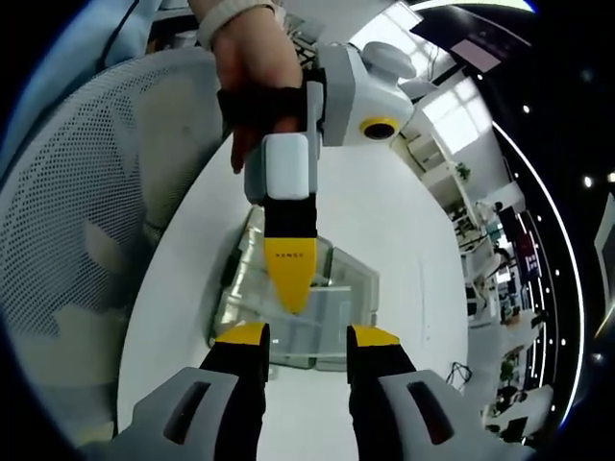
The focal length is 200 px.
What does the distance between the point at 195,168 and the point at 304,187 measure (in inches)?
9.18

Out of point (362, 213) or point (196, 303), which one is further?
point (362, 213)

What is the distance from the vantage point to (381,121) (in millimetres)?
113

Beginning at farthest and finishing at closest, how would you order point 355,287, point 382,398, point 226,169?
point 355,287, point 226,169, point 382,398

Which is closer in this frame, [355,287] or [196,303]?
[196,303]

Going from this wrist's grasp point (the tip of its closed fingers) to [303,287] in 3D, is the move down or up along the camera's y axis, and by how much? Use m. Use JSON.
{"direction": "up", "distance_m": 0.033}

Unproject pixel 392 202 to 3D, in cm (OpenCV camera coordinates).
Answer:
(24.1, -9.4, 54.2)

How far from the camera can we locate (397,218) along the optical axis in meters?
0.522

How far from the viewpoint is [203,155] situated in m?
0.252

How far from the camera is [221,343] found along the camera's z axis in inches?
3.08

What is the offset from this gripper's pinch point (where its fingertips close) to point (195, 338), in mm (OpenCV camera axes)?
(-121, 45, 42)

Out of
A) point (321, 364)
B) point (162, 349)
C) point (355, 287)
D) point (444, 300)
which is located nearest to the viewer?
point (162, 349)

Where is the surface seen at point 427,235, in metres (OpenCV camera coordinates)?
(0.423, 0.003, 0.638)

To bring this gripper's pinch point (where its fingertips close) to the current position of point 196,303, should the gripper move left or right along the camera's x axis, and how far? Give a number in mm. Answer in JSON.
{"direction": "left", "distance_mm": 122}

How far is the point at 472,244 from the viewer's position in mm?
2764

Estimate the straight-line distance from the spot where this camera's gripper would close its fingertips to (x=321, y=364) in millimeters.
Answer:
116

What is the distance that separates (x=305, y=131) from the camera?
0.301 feet

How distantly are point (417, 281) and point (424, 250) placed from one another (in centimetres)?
14.8

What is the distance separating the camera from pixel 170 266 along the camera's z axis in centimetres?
18.0

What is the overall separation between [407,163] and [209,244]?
161.28 inches

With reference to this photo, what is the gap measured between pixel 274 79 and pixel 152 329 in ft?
0.774

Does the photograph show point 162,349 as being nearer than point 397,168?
Yes

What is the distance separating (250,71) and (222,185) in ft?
0.599

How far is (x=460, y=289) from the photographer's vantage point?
2.448 feet

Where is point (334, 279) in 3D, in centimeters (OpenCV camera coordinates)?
(3.6, 6.1, 26.9)

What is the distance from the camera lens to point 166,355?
0.462 feet

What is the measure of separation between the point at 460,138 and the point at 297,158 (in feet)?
18.183
